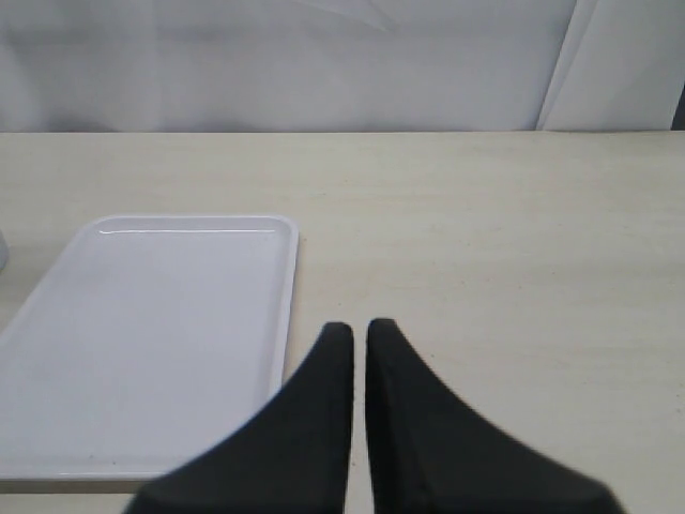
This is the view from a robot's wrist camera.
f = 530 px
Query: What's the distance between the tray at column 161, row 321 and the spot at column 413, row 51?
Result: approx. 411 mm
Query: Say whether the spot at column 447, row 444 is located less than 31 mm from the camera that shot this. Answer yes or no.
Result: no
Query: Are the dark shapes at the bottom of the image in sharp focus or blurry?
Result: They look blurry, with soft edges.
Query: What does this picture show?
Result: A shallow white tray sits on a pale wooden surface in front of a whitish sheet, with two dark gripper fingers at the bottom of the view.
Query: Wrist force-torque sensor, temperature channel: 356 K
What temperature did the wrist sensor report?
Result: 356 K
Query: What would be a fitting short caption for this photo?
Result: Empty tray on a light tabletop
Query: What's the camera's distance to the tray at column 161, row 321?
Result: approx. 383 mm
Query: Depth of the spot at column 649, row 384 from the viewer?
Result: approx. 336 mm
